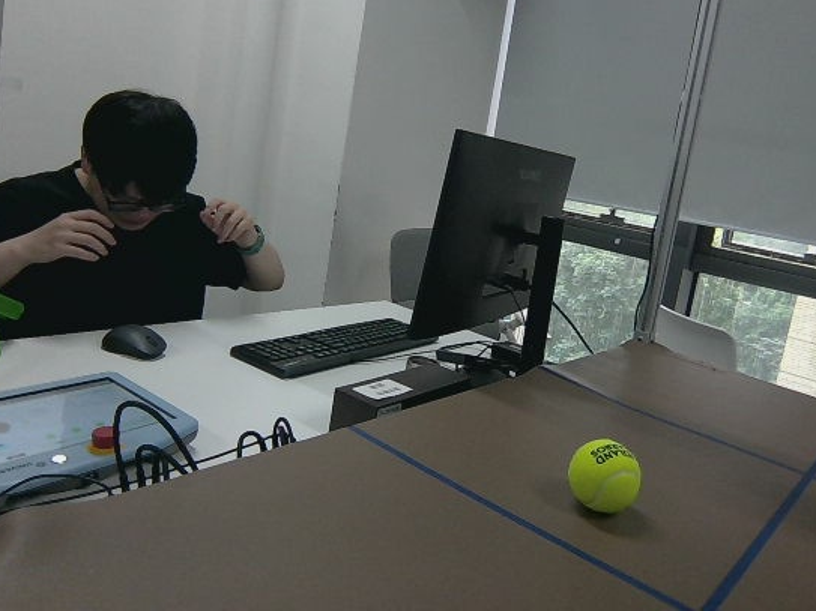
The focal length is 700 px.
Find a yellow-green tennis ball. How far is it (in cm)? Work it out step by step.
Position in the image: (604, 467)
Edge pixels: (604, 439), (604, 512)
Span in the image = 512 - 439 = 73 px
Actual span: about 6.7 cm
Distance = focal length * actual span / span in the image = 700 * 6.7 / 73 = 64.2 cm
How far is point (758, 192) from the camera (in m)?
2.457
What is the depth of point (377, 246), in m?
2.586
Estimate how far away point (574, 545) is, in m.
0.604
